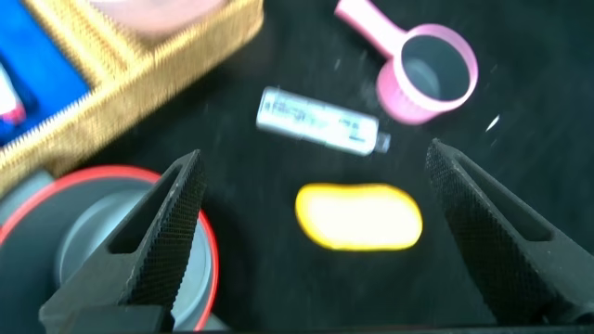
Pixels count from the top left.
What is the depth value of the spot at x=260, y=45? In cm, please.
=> 32.6 cm
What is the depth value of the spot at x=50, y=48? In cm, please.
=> 25.8 cm
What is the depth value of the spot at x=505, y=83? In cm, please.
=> 37.7 cm
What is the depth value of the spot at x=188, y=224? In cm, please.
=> 10.1 cm
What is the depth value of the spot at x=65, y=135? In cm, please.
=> 22.6 cm
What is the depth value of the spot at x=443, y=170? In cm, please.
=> 10.8 cm
